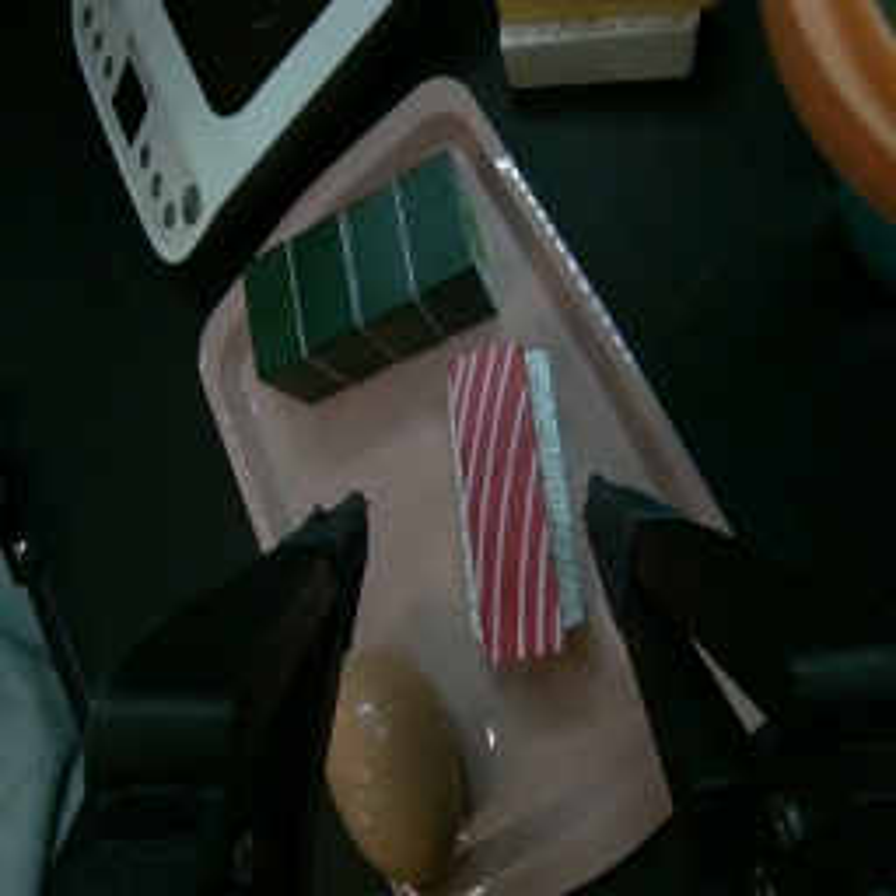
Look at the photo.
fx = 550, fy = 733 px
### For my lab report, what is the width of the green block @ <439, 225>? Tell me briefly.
My estimate is 2.2 centimetres.

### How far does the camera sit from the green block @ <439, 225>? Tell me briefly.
Roughly 18.0 centimetres from the viewpoint.

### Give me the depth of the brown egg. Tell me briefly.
Around 16.2 centimetres.

